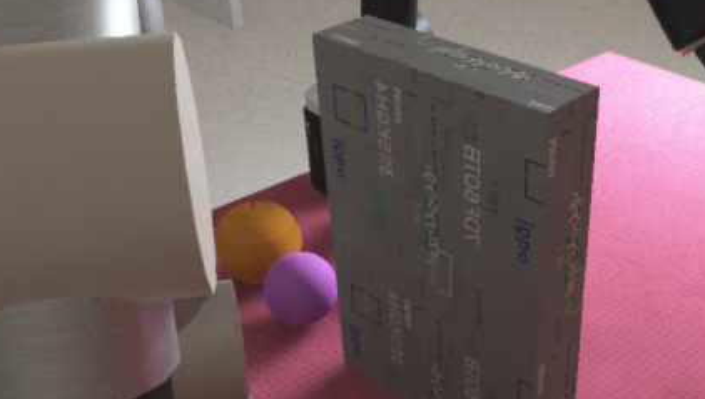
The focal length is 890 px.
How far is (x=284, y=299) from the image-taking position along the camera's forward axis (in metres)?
0.787

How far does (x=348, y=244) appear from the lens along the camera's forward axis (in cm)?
69.4

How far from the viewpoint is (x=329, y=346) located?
0.795m

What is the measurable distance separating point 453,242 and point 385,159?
76mm

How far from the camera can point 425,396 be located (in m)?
0.697

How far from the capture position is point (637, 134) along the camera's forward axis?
3.654 feet

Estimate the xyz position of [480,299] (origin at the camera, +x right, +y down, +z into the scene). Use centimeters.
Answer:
(8.6, 6.8, 59.8)

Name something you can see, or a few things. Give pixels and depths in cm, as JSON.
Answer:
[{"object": "ball", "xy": [299, 287], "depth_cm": 78.4}, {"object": "box", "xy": [460, 231], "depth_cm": 58.6}]

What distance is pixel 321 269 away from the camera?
797mm

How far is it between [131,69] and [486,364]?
40.7 cm

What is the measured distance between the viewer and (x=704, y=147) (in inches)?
42.14

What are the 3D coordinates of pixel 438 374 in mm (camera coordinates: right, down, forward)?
(65, 133, 671)

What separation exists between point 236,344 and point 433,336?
0.152 metres

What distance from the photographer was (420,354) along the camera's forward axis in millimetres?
679

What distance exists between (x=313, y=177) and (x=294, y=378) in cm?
32.0
